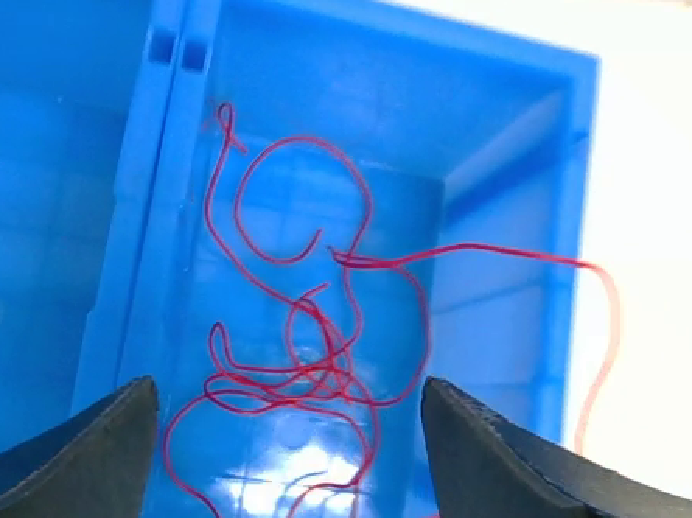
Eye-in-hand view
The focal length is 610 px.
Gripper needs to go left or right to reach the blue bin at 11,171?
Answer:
Left, I think.
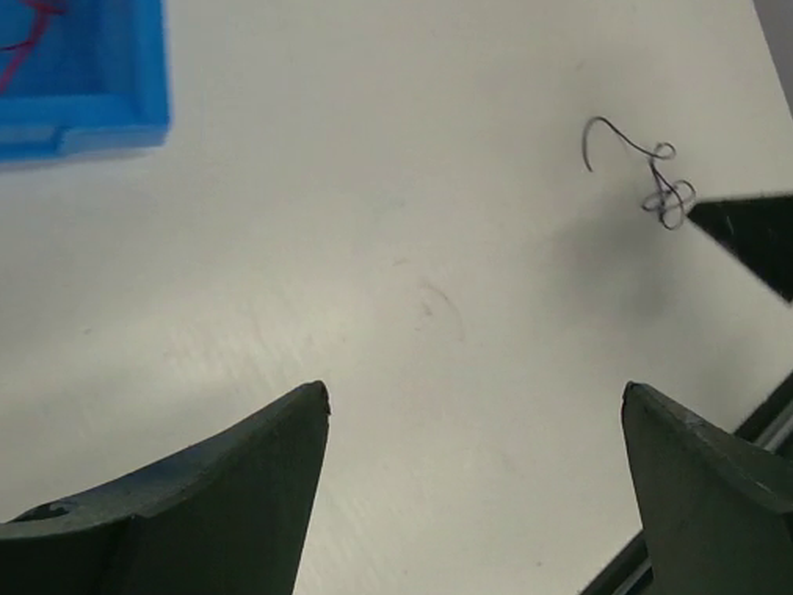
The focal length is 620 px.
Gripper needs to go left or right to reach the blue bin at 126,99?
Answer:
Left, I think.
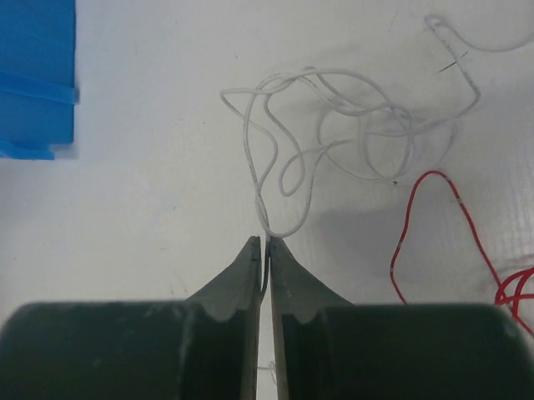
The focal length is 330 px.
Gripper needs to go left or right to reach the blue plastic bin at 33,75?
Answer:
Left, I think.
